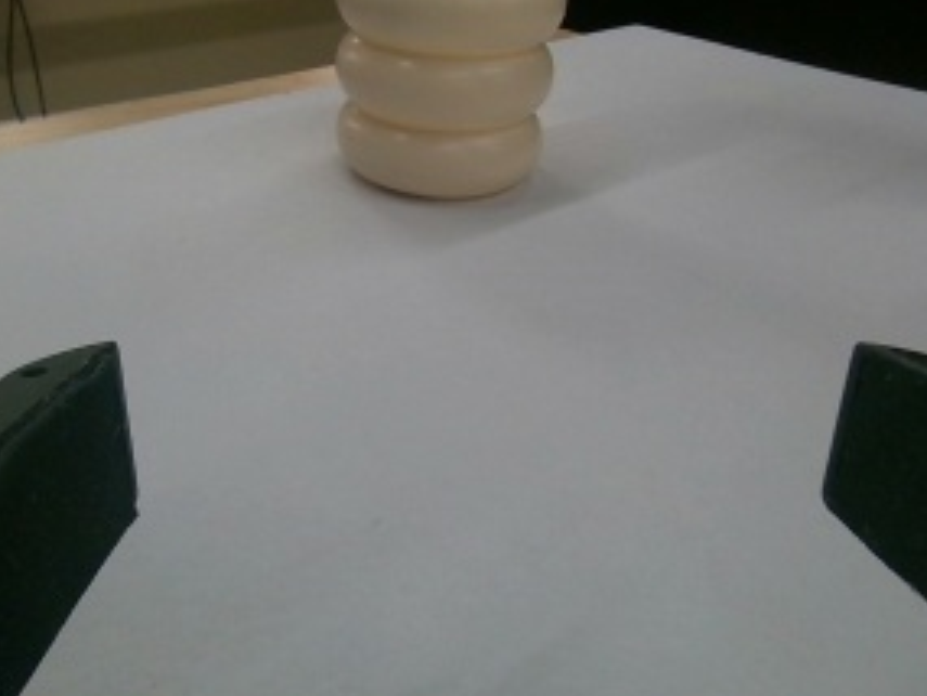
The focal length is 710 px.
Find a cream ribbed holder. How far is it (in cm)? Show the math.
Pixel: (443, 56)
Endpoints: (343, 81), (551, 81)
Span in pixels = 551 - 343 = 208 px
Actual span ≈ 9.5 cm
Distance from the camera = focal length * actual span / span in pixels = 710 * 9.5 / 208 = 32.4 cm
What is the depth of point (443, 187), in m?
0.326
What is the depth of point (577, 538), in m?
0.179
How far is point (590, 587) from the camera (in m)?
0.168
